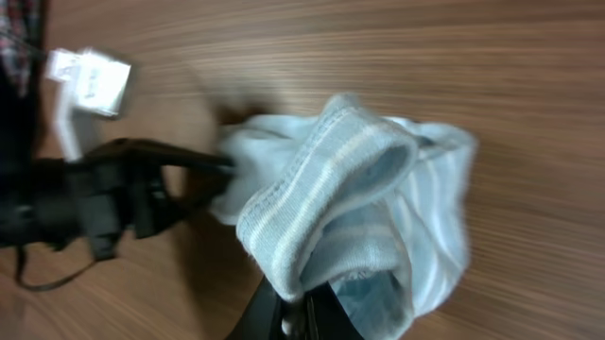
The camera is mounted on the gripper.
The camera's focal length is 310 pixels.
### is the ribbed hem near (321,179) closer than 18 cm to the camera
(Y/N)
Y

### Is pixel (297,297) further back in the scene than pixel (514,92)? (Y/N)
N

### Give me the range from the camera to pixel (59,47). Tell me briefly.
40.2 cm.

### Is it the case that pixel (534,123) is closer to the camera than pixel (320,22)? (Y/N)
Y

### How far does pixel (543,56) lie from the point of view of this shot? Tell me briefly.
Roughly 15.7 cm.

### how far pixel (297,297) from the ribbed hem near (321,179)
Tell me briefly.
Straight line: 3.0 cm.

